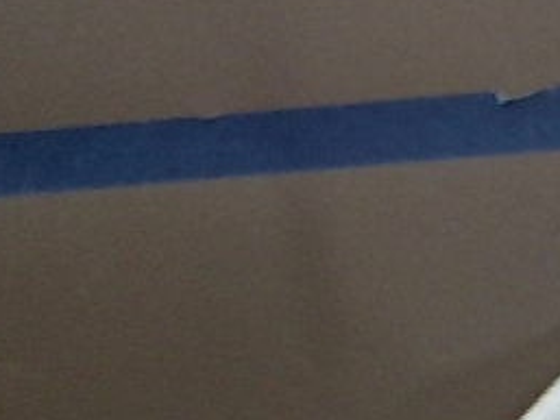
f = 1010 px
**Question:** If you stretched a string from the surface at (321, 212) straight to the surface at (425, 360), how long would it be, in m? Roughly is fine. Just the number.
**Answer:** 0.03

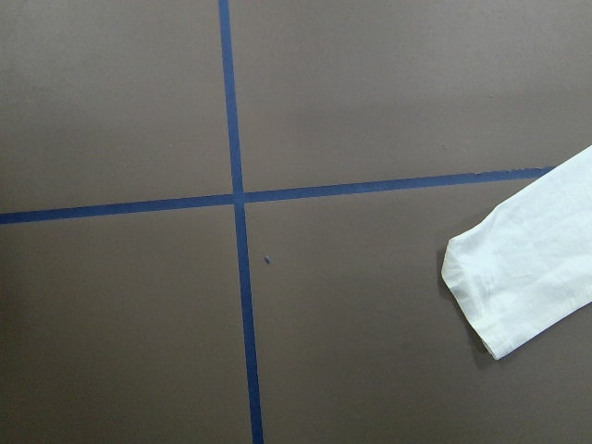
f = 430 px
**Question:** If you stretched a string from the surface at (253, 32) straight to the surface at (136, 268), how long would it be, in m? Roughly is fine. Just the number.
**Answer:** 0.26

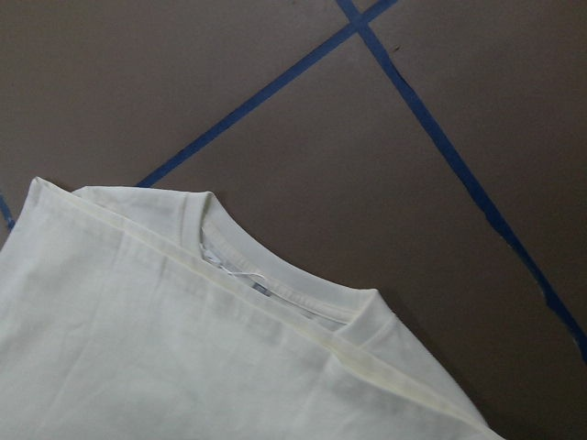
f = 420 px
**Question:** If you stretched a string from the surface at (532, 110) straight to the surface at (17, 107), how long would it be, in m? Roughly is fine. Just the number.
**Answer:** 0.49

